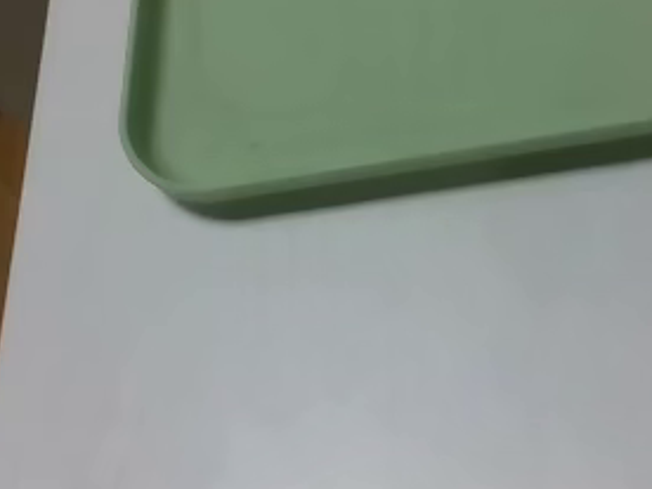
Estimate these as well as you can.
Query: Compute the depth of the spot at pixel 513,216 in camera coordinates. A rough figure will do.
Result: 384 mm
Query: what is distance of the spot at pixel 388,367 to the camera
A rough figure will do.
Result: 377 mm
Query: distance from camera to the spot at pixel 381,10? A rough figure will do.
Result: 425 mm
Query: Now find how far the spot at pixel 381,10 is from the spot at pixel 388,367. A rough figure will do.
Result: 113 mm
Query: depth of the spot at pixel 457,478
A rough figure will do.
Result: 358 mm
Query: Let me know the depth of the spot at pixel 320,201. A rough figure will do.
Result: 407 mm
